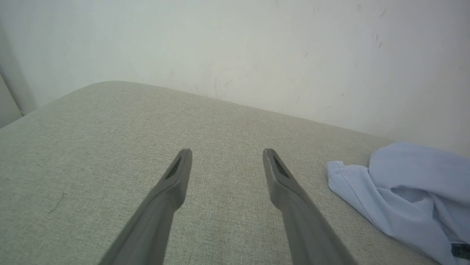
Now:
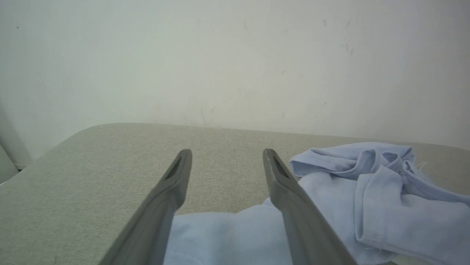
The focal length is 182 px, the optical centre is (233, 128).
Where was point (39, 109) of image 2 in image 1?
[50, 57]
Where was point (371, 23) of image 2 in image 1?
[406, 18]
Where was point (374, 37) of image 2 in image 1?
[406, 33]
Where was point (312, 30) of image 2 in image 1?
[344, 15]
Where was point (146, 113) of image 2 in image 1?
[158, 77]
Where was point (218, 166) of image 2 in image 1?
[230, 136]
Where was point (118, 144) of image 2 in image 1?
[130, 100]
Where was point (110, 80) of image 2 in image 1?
[126, 37]
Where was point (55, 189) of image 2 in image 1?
[66, 132]
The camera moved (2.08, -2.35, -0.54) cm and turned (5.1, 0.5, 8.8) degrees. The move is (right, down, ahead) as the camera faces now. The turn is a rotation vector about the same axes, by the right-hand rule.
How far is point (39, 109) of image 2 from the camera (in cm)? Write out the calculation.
In image 1: (50, 57)
Lens distortion: too large to triangulate
Depth by eye ≈ 60.1 cm
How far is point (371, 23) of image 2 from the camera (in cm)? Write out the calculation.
In image 1: (406, 18)
Lens distortion: too large to triangulate
Depth by eye ≈ 45.8 cm
